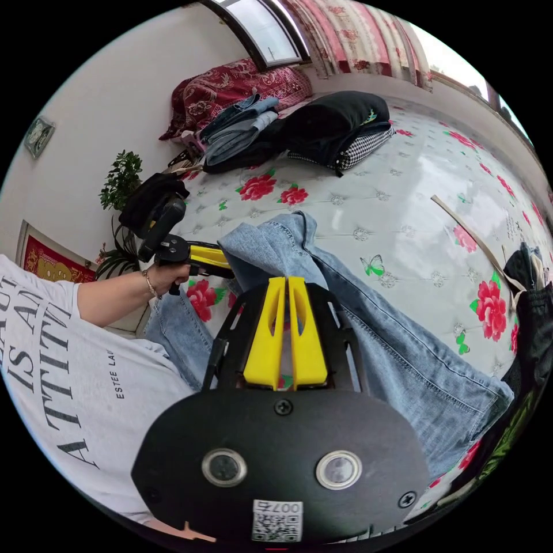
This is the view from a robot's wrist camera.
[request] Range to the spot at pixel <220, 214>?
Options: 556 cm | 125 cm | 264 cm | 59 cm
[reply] 59 cm
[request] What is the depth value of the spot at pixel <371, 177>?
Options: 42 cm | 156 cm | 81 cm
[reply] 42 cm
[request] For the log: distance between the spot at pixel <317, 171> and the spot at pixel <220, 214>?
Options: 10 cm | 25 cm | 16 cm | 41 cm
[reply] 41 cm
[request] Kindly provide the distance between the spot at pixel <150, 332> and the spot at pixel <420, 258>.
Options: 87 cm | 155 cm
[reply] 87 cm
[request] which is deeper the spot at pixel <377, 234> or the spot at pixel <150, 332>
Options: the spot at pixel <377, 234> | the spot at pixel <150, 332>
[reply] the spot at pixel <150, 332>
